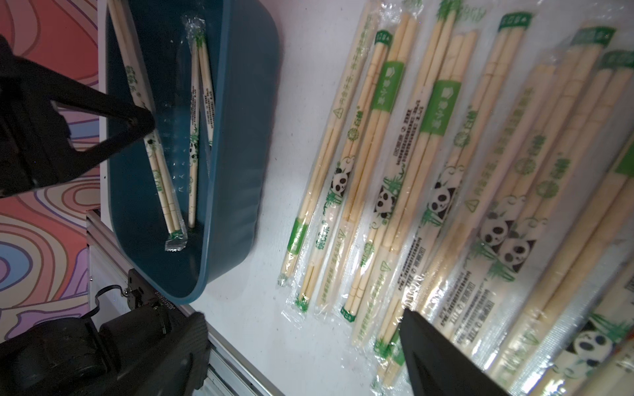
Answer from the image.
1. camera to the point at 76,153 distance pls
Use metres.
0.148 m
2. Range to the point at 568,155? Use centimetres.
10.5 cm
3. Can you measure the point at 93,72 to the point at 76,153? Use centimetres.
40.2 cm
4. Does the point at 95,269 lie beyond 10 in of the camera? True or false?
True
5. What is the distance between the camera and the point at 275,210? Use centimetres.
20.4 cm
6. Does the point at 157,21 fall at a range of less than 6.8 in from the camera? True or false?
False
